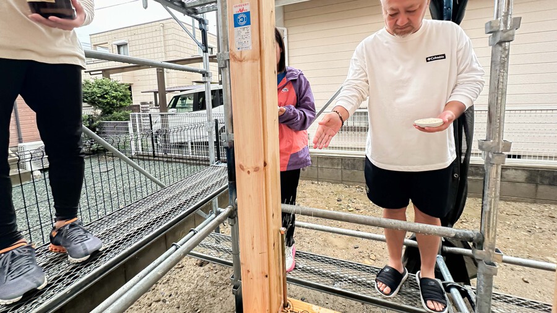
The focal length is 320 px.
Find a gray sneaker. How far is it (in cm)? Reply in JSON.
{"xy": [74, 241], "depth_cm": 147.1}
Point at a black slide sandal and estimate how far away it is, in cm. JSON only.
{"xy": [390, 280], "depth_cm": 179.6}
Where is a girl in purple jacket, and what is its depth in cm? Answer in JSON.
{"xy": [291, 136], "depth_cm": 204.3}
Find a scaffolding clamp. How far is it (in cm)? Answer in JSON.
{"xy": [501, 33], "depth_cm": 118.8}
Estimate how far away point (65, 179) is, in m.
1.522
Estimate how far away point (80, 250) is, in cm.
144.4
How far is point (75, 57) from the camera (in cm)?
150.6
